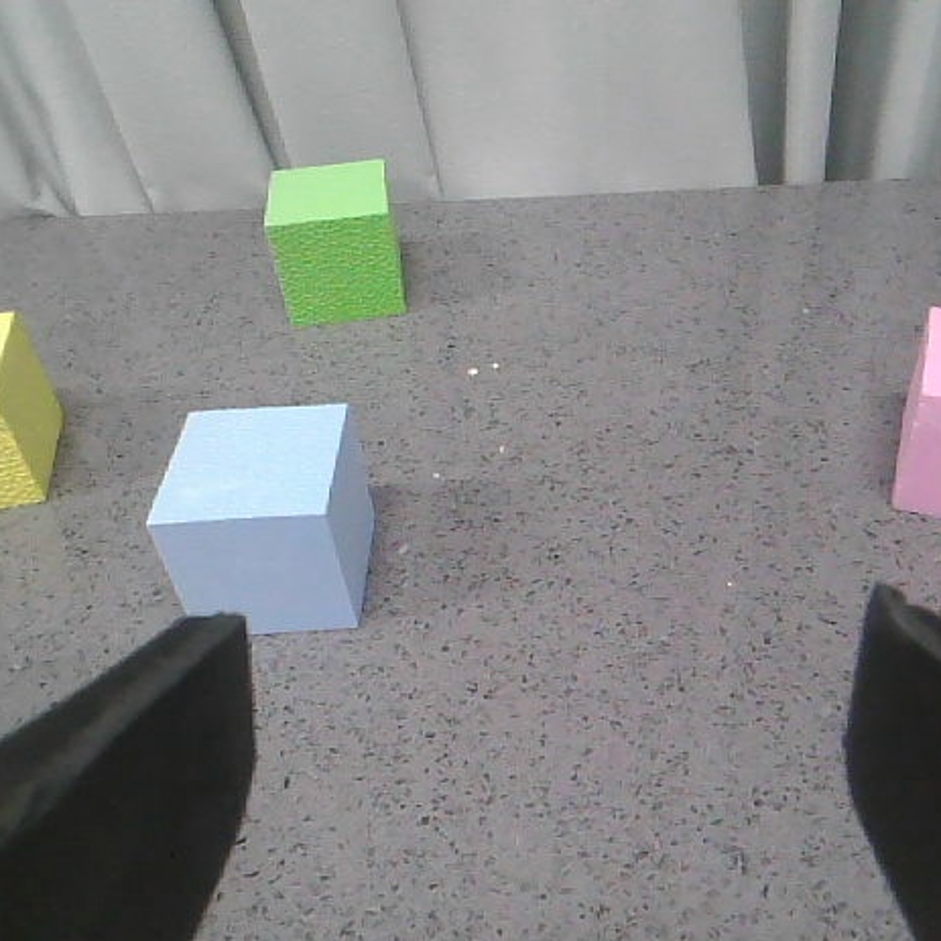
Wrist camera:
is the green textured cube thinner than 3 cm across no
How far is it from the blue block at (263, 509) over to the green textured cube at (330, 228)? It comes to 20.6 cm.
